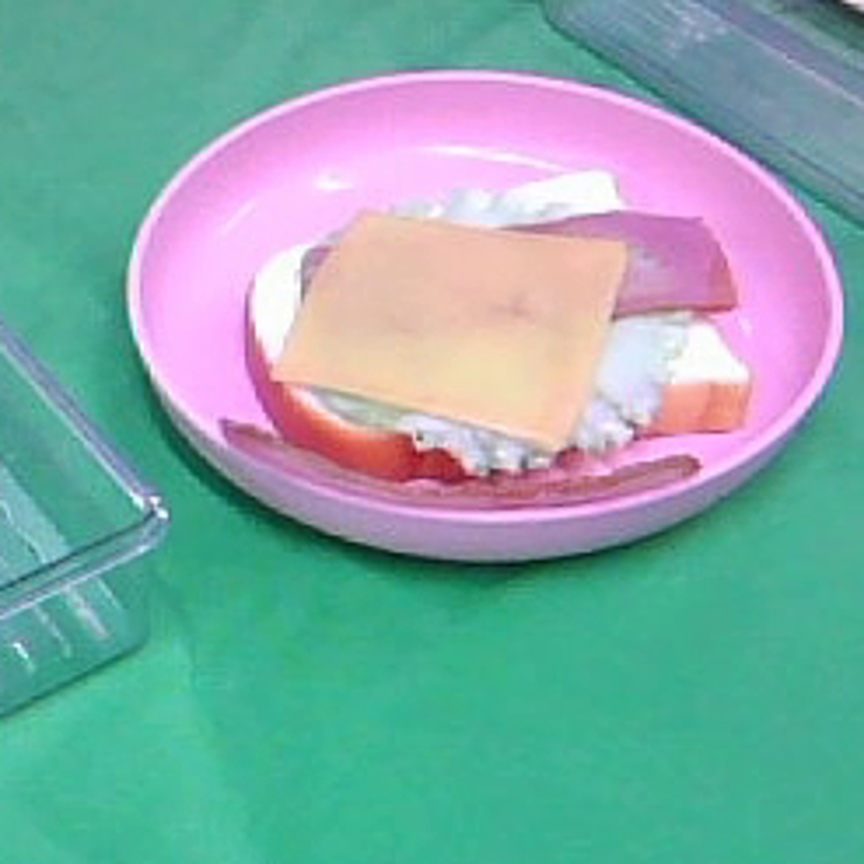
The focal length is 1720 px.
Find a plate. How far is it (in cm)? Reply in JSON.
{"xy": [341, 152], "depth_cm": 57.7}
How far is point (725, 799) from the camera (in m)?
0.430
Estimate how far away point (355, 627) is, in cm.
46.9
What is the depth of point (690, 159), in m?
0.555
